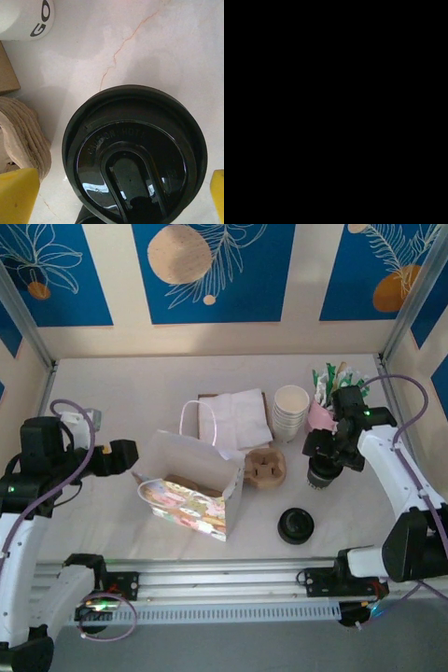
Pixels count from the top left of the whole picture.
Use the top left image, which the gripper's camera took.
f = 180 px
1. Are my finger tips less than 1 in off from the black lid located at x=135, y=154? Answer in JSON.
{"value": true}
